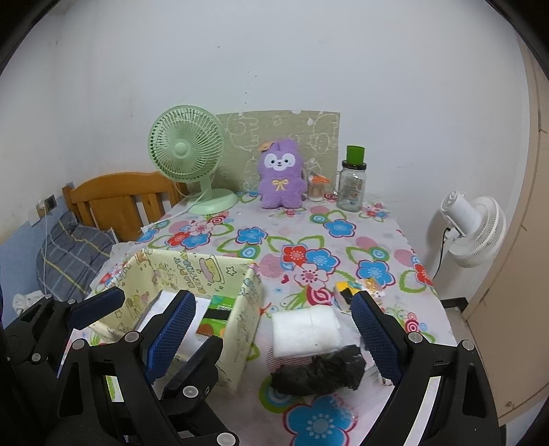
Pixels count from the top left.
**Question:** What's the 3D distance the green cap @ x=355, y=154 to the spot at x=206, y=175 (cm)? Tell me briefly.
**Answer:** I'd say 40.5 centimeters.

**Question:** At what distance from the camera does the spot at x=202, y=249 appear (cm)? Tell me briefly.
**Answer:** The camera is 45.6 centimeters from the spot at x=202, y=249.

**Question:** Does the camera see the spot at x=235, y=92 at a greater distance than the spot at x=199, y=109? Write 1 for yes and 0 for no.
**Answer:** 1

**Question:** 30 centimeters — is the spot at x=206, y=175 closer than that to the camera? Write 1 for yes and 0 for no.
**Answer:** 0

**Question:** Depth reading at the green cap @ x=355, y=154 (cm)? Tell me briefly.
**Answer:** Close to 50.6 centimeters.

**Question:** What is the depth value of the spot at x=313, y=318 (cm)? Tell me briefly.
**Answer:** I'd say 26.5 centimeters.

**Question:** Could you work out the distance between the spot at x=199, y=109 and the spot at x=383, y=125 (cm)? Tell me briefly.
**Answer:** My estimate is 55.9 centimeters.

